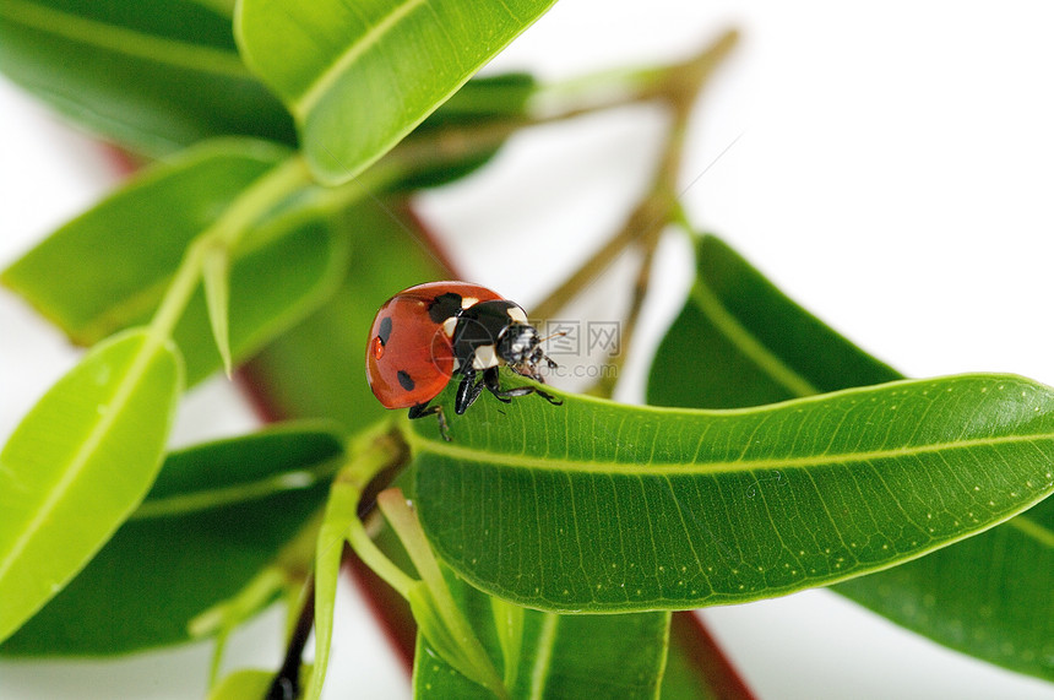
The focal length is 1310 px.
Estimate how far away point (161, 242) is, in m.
0.07
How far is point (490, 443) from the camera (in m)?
0.05
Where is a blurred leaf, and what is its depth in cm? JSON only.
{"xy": [750, 343], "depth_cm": 5.7}
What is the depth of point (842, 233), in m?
0.07
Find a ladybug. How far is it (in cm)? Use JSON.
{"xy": [450, 348], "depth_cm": 4.7}
